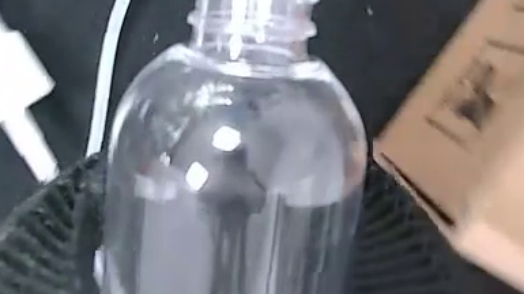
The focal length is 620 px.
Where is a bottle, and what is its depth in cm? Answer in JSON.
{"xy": [236, 153], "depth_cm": 9.6}
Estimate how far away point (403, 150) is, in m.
0.147
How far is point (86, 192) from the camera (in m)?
0.115
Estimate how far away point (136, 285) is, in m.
0.102
